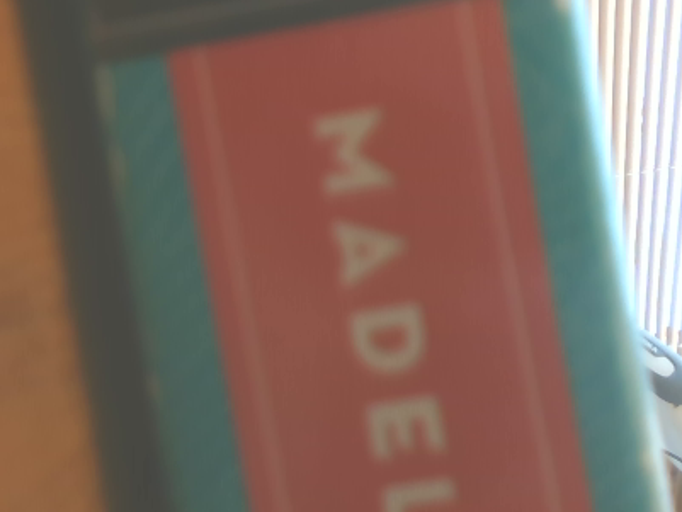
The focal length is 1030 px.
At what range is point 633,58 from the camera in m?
1.43

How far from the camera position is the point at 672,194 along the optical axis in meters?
1.62

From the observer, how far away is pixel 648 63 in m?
1.44

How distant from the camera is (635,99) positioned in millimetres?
1482
